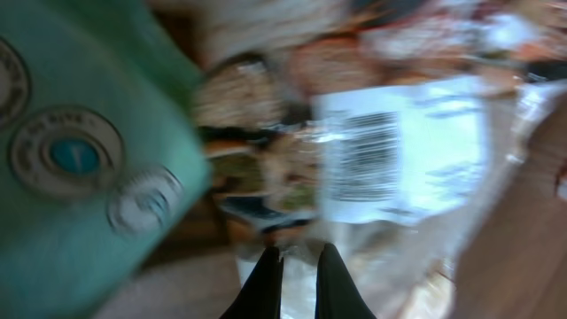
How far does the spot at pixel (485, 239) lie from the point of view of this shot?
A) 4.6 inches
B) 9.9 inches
B

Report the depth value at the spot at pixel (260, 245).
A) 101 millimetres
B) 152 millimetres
A

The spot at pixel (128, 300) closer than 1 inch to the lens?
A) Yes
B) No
B

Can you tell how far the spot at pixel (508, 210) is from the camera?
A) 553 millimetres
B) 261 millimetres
B

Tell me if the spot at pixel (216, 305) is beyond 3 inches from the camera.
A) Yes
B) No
A

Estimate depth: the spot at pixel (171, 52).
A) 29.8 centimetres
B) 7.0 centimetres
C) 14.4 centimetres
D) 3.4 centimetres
B

